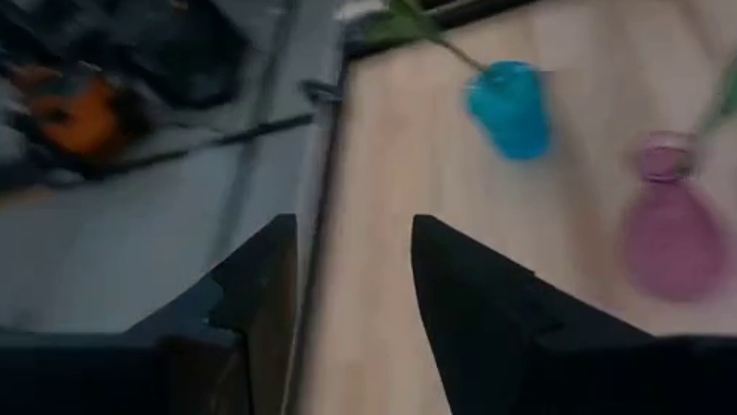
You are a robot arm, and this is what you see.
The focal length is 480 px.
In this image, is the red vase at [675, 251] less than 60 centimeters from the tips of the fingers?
Yes

